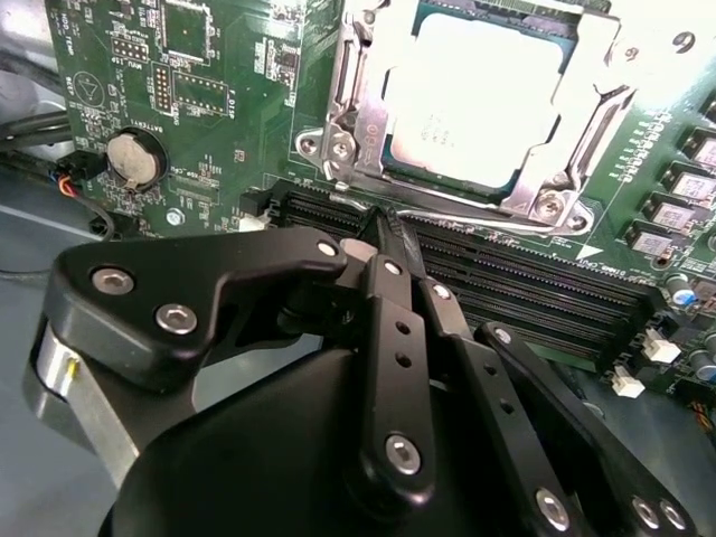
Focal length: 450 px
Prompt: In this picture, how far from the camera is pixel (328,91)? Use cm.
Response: Roughly 14.2 cm.

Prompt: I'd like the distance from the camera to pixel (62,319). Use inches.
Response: Approximately 2.7 in.

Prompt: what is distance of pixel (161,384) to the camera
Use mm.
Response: It's 70 mm away.

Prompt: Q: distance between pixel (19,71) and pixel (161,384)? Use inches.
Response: Best guess: 7.2 in.

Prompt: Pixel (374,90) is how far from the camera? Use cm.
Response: It's 13.2 cm away.

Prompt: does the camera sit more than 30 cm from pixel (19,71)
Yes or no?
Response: No

